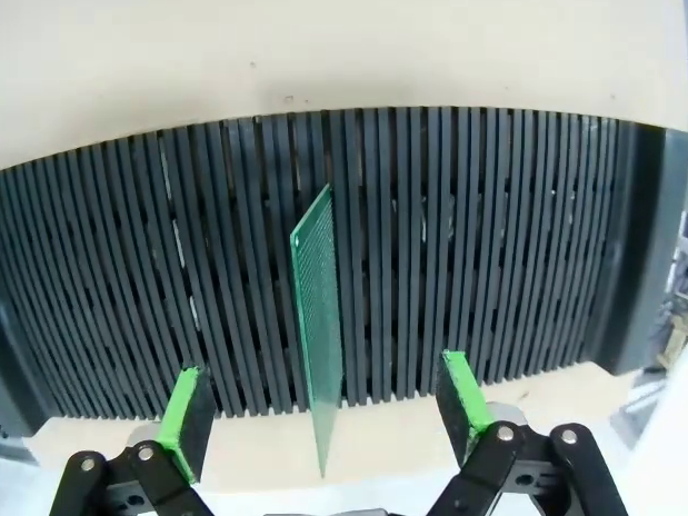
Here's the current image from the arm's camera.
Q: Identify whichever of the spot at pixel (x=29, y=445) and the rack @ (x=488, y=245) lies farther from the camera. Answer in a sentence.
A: As for the spot at pixel (x=29, y=445) and the rack @ (x=488, y=245), the farther away is the spot at pixel (x=29, y=445).
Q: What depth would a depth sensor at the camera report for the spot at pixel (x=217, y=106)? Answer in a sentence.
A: The distance from the camera to the spot at pixel (x=217, y=106) is 0.189 metres.
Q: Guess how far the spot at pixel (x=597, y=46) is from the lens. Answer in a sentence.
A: In this image, the depth of the spot at pixel (x=597, y=46) is roughly 0.193 metres.
